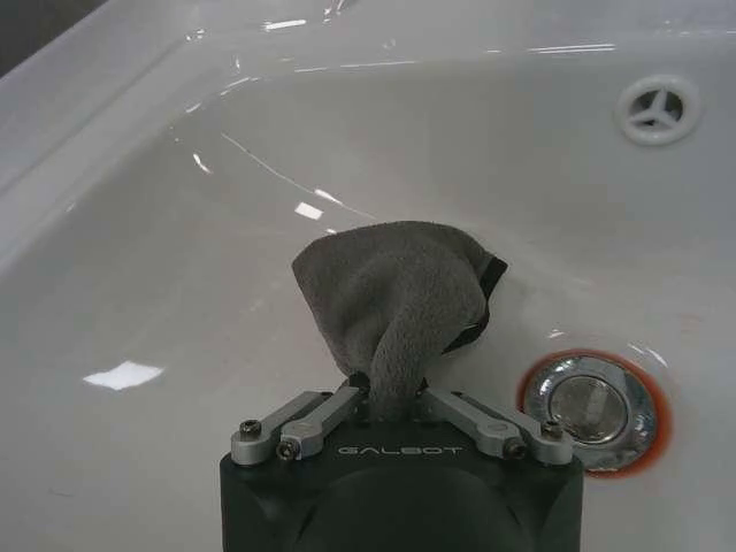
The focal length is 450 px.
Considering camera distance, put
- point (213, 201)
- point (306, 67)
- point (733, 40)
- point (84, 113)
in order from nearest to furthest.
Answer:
1. point (733, 40)
2. point (306, 67)
3. point (213, 201)
4. point (84, 113)

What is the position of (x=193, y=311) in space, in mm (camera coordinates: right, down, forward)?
(-109, 19, 290)

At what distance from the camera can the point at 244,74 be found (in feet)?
0.94

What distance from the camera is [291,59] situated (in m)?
0.27

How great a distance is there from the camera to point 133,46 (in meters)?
0.35

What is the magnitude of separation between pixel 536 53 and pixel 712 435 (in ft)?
0.59

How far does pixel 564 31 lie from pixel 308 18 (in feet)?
0.55

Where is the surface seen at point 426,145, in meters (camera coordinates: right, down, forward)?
(0.035, -0.074, 0.244)

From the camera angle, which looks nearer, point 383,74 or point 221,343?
point 383,74

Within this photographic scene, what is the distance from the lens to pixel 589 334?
22.9cm

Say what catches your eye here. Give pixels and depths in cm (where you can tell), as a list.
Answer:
- red-ringed drain [591, 400]: 21.7 cm
- towel [398, 299]

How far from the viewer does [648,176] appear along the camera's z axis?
0.19m

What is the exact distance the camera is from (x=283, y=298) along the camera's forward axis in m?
0.30

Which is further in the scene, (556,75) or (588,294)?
(588,294)

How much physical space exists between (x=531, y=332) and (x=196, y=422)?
0.21 meters

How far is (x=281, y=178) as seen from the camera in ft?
0.97

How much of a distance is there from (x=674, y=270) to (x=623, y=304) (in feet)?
0.09

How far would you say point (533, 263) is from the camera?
24.5 centimetres
